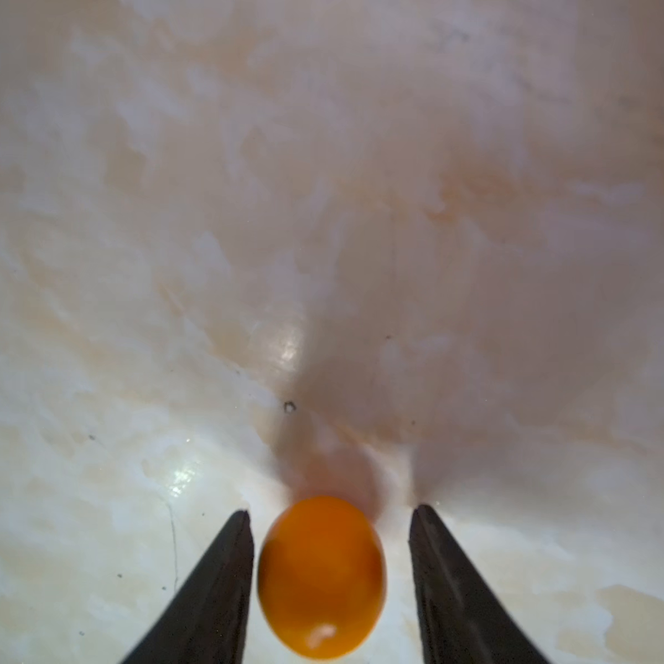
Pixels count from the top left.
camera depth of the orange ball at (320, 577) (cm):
8
